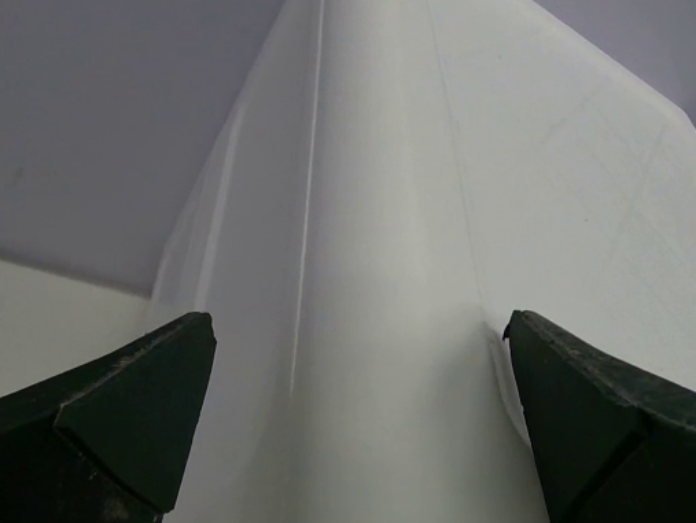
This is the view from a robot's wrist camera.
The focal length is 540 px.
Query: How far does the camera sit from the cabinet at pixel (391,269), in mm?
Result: 140 mm or so.
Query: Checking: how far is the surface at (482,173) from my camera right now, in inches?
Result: Its depth is about 7.9 in.
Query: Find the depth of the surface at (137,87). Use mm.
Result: 423 mm or so.
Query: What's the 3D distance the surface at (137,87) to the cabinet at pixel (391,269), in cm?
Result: They're about 35.9 cm apart.
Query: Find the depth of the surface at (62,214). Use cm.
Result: Roughly 53.4 cm from the viewpoint.
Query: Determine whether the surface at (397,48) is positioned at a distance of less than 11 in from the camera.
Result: Yes
